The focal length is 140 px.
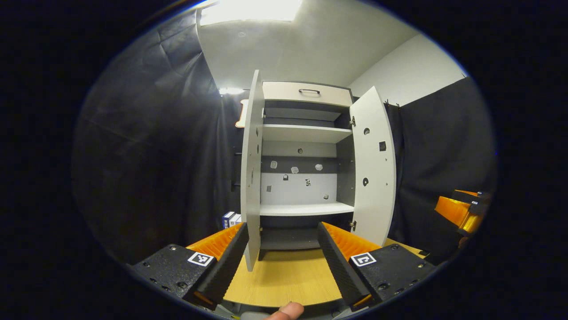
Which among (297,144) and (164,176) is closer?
(164,176)

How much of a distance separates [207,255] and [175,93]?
2.457 feet

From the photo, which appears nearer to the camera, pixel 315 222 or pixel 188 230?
pixel 188 230

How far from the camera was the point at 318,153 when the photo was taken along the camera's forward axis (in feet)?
3.037

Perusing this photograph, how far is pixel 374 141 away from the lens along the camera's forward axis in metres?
0.463

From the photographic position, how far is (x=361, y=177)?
56.4 centimetres

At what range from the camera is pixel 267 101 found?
2.214 ft

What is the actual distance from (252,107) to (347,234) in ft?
1.399

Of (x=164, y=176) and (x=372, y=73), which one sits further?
(x=372, y=73)

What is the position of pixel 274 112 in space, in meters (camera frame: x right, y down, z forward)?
(-0.054, -0.351, 0.829)

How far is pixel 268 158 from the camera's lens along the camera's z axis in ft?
2.995

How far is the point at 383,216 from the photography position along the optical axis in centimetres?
37.4

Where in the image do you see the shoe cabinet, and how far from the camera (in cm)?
(301, 156), 92.3 cm

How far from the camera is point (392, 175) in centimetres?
35.5

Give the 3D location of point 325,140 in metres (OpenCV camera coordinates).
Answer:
(0.267, -0.158, 0.858)

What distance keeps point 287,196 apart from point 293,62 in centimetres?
198.5

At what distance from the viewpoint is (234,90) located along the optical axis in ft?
3.709

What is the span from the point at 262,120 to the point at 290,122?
370 millimetres

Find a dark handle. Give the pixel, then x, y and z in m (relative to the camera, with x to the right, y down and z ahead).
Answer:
(309, 91), at (0.137, -0.430, 0.670)
